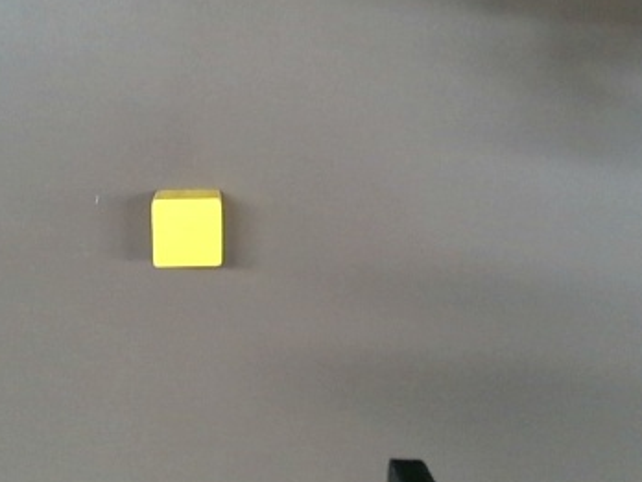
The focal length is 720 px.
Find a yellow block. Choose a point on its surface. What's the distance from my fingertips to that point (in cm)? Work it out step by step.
Where the fingertips would meet: pixel (184, 477), depth ≈ 16.4 cm
Yellow block: pixel (187, 215), depth ≈ 50.2 cm
Ahead = object depth - fingertip depth = 50.2 - 16.4 = 33.8 cm
Right of the fingertips ≈ -2.0 cm
Down from the fingertips ≈ -6.1 cm
Straight-line distance = sqrt(ahead^2 + right^2 + down^2) = sqrt(33.8^2 + (-2.0)^2 + (-6.1)^2) = 34.4 cm
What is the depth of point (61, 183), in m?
0.552
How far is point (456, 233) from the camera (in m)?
0.561
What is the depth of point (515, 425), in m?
0.590
